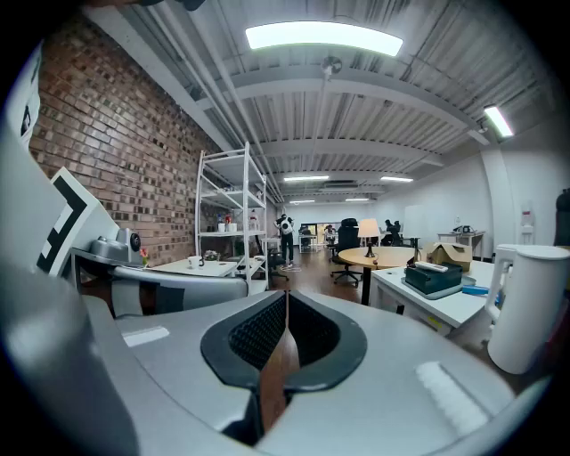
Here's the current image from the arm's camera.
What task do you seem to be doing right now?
Holding a brown object in the gripper
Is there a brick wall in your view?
Yes, there is a brick wall on the left.
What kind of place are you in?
You are in a large indoor workspace with desks, shelves and office chairs.
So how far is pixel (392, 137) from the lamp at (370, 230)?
It comes to 2.86 meters.
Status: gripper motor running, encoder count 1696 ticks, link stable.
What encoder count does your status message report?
The encoder count is 1696 ticks.
